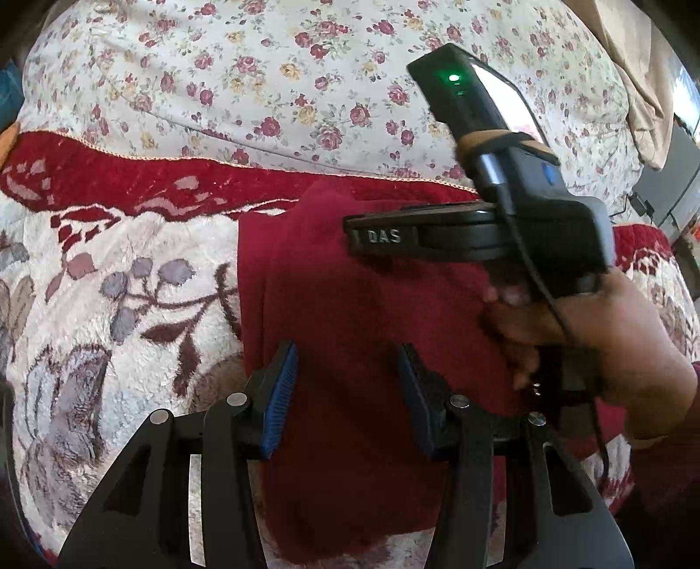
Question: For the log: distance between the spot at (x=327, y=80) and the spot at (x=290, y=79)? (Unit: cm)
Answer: Approximately 4.5 cm.

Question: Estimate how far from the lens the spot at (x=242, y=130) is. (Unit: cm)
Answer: Approximately 26.8 cm.

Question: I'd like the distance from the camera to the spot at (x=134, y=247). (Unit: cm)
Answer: Approximately 15.8 cm.

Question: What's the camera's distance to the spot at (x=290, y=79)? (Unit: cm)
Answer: Approximately 24.7 cm.

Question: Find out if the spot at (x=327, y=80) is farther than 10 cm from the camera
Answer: Yes.

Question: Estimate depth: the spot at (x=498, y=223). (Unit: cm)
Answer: Approximately 8.5 cm.

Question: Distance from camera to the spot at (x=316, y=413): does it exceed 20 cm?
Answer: No.

